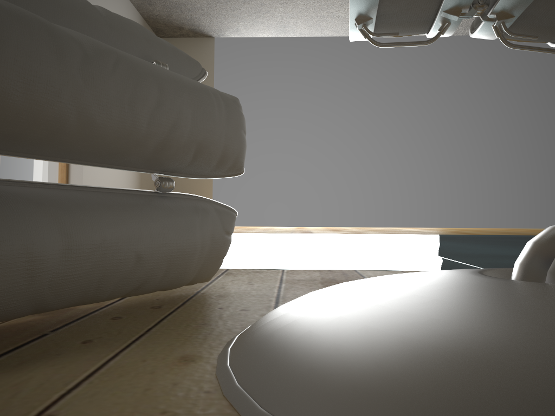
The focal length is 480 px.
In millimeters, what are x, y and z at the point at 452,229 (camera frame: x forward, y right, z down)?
(5202, 1898, 388)

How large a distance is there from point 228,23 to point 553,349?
5984mm

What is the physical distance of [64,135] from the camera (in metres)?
0.45

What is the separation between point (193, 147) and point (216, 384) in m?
0.34

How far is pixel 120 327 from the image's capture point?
489 mm

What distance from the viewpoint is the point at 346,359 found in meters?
0.27

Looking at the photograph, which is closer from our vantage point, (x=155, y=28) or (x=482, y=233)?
(x=482, y=233)

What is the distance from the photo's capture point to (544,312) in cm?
28

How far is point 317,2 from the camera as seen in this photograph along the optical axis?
5.21m

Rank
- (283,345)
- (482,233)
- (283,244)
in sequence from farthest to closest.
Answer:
(482,233) > (283,244) > (283,345)

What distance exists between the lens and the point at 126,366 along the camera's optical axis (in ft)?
1.18

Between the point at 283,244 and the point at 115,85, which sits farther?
the point at 283,244

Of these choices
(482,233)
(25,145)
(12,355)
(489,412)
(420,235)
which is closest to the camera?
(489,412)

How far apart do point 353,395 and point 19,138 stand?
0.35 meters

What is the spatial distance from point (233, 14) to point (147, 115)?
5409 millimetres

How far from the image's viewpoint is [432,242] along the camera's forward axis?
7.50 ft

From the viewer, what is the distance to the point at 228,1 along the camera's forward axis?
519 cm

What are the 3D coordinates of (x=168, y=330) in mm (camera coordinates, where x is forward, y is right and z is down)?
(476, -108, 136)

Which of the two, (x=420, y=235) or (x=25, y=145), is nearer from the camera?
(x=25, y=145)

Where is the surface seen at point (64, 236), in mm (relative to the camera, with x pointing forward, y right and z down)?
(452, -201, 40)

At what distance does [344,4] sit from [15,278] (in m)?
5.38

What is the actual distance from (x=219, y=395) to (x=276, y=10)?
5563 mm

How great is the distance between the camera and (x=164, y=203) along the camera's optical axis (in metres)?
0.62
